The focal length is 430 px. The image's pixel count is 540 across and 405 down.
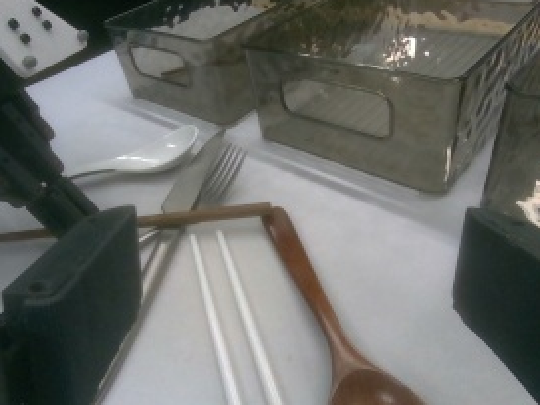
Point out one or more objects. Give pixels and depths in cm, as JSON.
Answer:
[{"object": "chopstick", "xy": [165, 221], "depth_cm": 26.7}, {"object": "brown wooden spoon", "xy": [334, 340], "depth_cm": 18.8}]

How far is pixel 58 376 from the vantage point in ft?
0.208

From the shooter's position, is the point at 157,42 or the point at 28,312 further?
the point at 157,42

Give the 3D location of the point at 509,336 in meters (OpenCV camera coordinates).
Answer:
(0.045, 0.025, 0.082)

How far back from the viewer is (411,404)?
15.8cm

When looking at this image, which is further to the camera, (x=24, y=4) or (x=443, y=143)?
(x=443, y=143)

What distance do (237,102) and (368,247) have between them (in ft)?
0.588

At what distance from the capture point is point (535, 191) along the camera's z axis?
8.32 inches

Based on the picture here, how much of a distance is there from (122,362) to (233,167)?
0.157m

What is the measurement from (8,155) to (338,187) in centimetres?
19.7

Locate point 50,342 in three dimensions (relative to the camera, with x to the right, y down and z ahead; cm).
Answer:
(-3.2, 2.0, 6.2)

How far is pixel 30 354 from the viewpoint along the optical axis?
2.44 inches

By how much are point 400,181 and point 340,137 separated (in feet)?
0.156

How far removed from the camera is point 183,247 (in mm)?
261

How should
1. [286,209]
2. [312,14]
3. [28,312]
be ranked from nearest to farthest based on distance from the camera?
[28,312], [286,209], [312,14]

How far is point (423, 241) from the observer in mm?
240

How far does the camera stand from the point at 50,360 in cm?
6.3

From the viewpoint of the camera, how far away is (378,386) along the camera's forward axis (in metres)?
0.165
